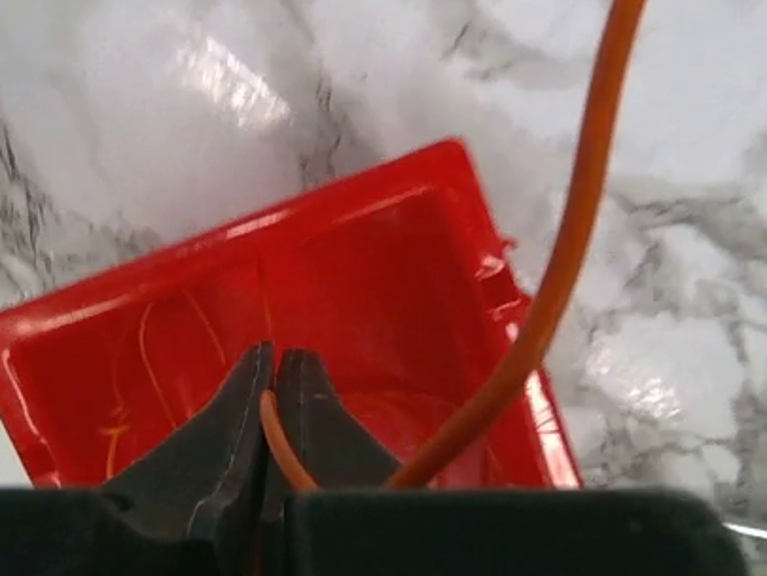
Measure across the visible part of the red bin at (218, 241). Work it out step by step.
Actual size ≈ 11.9 cm
Edges: (19, 456), (508, 265)
Size in pixels = sqrt((508 - 19)^2 + (456 - 265)^2) = 525 px
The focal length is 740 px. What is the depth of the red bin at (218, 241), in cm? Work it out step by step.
Depth = focal length * actual size / size in pixels = 740 * 11.9 / 525 = 16.8 cm
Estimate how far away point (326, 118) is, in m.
0.23
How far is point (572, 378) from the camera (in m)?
0.25
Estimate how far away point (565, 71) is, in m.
0.23
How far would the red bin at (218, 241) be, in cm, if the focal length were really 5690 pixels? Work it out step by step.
Depth = focal length * actual size / size in pixels = 5690 * 11.9 / 525 = 129.0 cm
